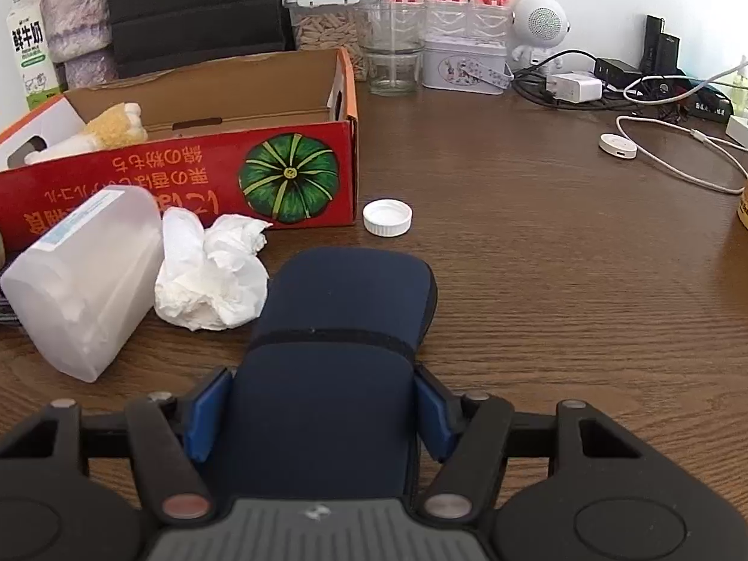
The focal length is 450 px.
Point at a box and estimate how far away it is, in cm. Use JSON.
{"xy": [253, 135], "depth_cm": 23.5}
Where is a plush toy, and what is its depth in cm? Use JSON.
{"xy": [120, 127], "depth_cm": 34.1}
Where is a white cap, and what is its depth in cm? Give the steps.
Location: (386, 217)
Endpoints: (363, 218), (411, 218)
Apparent span = 411 - 363 = 48 px
Actual span ≈ 3.0 cm
Depth = focal length × actual span / apparent span = 450 × 3.0 / 48 = 28.1 cm
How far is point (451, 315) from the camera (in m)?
0.216
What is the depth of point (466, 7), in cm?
51.1
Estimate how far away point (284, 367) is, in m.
0.127
